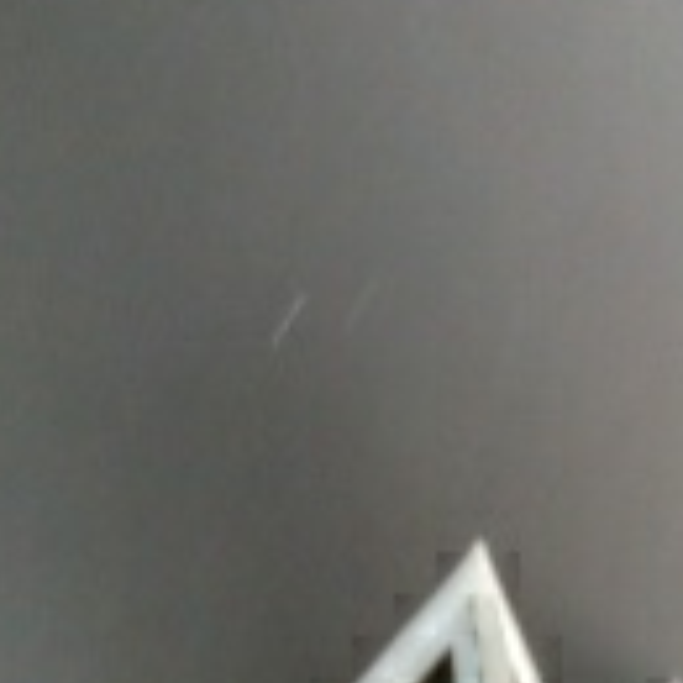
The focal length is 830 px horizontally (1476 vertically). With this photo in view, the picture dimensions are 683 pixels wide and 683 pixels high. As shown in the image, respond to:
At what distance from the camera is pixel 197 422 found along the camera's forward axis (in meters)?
0.135

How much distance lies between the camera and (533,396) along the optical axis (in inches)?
5.34

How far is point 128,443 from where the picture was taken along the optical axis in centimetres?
13.6

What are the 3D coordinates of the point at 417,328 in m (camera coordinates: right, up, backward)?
(0.012, 0.001, -0.134)

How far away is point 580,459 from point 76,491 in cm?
8.3

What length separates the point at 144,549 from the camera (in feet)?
0.453

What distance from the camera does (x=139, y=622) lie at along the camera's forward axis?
5.50 inches

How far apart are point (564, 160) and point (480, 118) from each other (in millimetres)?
14

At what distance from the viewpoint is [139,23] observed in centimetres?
12.7

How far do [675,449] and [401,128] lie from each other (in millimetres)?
56

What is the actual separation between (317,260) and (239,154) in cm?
1.5

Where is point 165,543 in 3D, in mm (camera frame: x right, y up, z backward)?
(-29, -19, -138)

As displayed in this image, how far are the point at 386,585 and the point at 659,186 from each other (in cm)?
5.8

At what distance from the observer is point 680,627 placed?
14.2cm

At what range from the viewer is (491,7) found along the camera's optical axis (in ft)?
0.419

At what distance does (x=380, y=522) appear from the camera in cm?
13.8

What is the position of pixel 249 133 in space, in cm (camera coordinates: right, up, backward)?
(-1.4, 1.8, -13.0)
